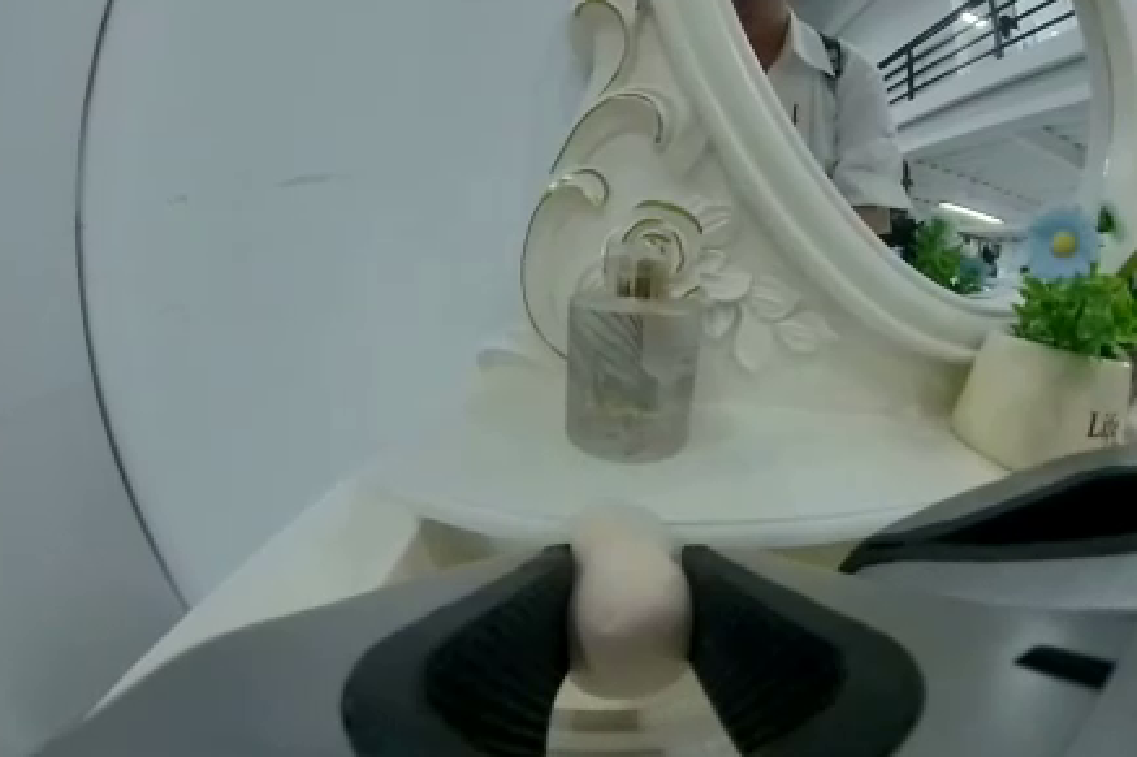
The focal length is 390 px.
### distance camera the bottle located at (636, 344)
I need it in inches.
6.7 inches.

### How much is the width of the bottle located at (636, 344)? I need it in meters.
0.061 meters.

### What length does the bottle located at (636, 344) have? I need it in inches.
4.1 inches.

